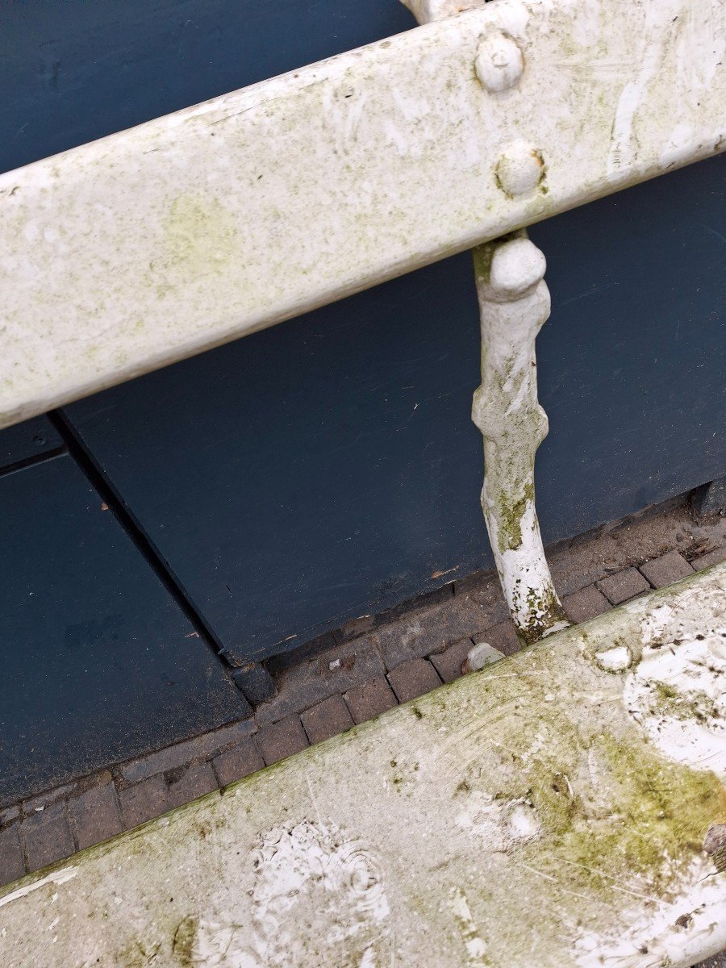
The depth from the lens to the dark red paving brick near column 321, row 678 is one hundred forty-nine centimetres.
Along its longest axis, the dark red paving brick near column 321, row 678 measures eighteen centimetres.
